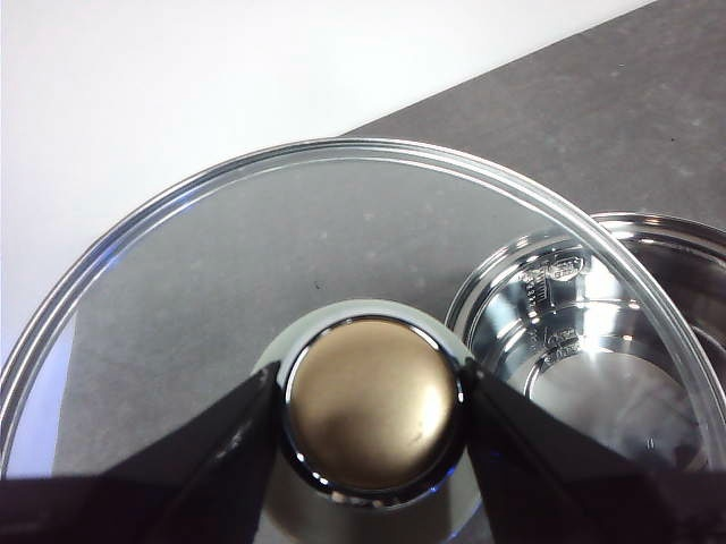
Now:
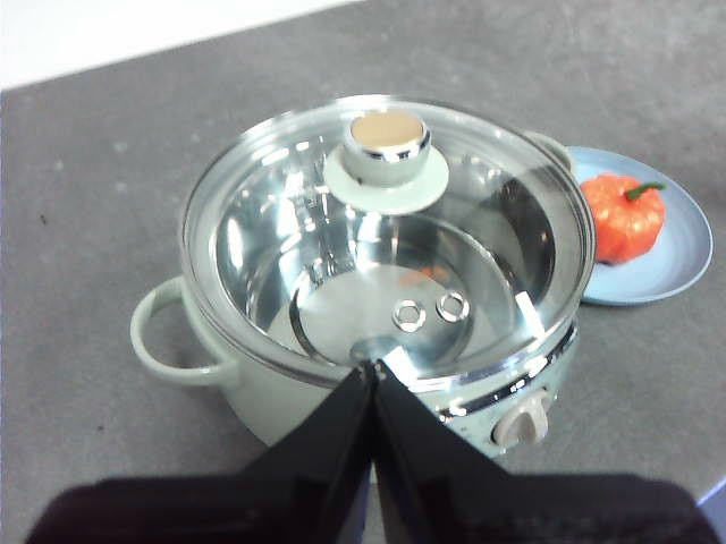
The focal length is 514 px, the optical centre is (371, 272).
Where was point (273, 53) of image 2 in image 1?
[498, 106]
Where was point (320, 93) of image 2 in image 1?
[545, 149]
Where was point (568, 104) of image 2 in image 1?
out of view
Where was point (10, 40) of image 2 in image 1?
[283, 121]
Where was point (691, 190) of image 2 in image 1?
out of view
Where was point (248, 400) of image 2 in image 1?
hidden
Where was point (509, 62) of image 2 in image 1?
out of view
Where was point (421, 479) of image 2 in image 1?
on the gripper
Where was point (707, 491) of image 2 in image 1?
out of view
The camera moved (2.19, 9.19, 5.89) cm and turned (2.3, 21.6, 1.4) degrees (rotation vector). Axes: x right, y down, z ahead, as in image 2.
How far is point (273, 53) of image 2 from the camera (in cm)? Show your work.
In image 1: (498, 106)
Lens distortion: small
Corrected for the turn = (498, 106) rotated by (-2.3, -21.6, -1.4) degrees = (297, 131)
Shift in y = 131 - 53 = 78 px
Pixels from centre = 131 - 272 = -141 px
Depth = (focal length * move down - pixels from centre * move ahead) / shift = (514 * 9.19 - (-141) * 5.89) / 78 = (4723.66 - (-830.49)) / 78 = 5554.15 / 78 = 71.2 cm
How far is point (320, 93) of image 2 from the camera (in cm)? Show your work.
In image 1: (545, 149)
Lens distortion: small
Corrected for the turn = (545, 149) rotated by (-2.3, -21.6, -1.4) degrees = (342, 175)
Shift in y = 175 - 93 = 82 px
Pixels from centre = 175 - 272 = -97 px
Depth = (focal length * move down - pixels from centre * move ahead) / shift = (514 * 9.19 - (-97) * 5.89) / 82 = (4723.66 - (-571.33)) / 82 = 5294.99 / 82 = 64.6 cm
